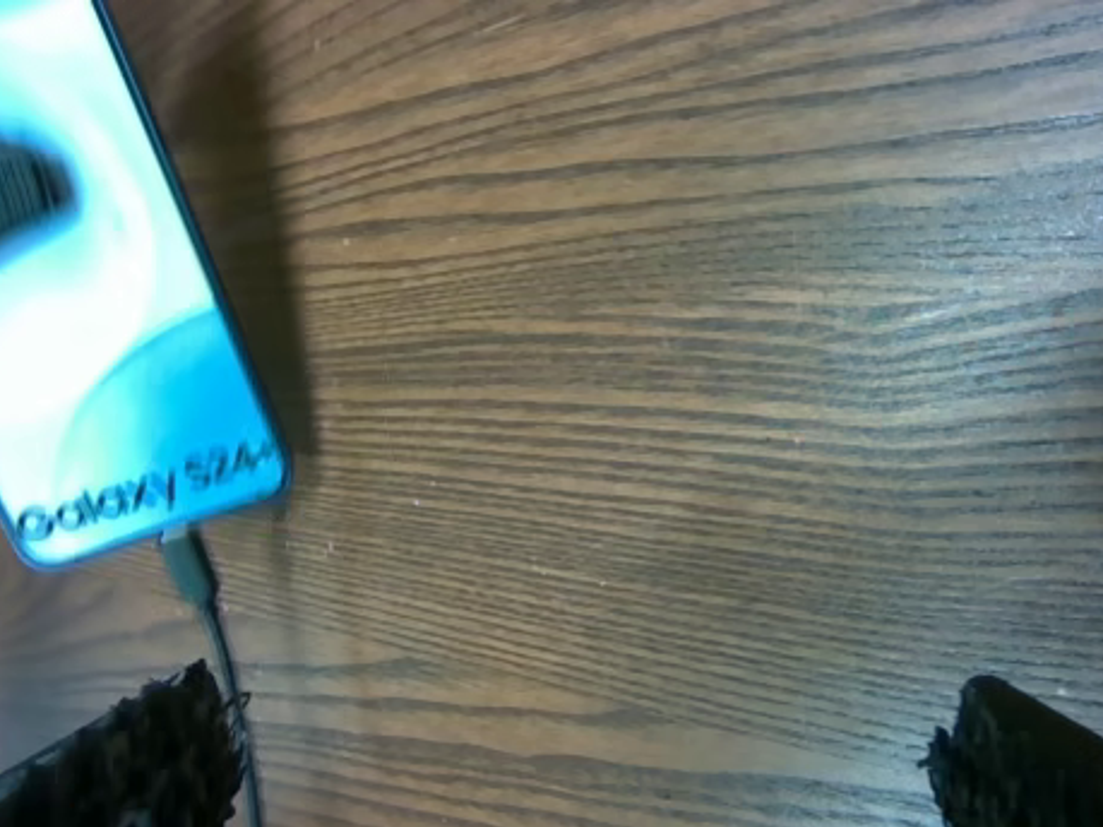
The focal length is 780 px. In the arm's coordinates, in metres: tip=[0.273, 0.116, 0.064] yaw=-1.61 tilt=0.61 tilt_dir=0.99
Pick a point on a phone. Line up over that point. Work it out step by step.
Phone: at (70, 332)
Spot straight below the gripper: (800, 560)
Offset right in the image ~ -0.182 m
Offset up in the image ~ 0.045 m
Image right, in the arm's axes = (cos(yaw), sin(yaw)) = (cos(-1.61), sin(-1.61)) = (-0.039, -0.999)
Image up, in the arm's axes = (-sin(yaw), cos(yaw)) = (0.999, -0.039)
Move = offset right * image right + offset up * image up = -0.182 * (-0.039, -0.999) + 0.045 * (0.999, -0.039) = (0.052, 0.180) m
New position = tip + move = (0.273, 0.116) + (0.052, 0.180) = (0.325, 0.296) m
Length of the move = sqrt(0.052**2 + 0.180**2) = 0.187 m
Already lined up (within 0.02 m)? 0.187 >= 0.02, so no
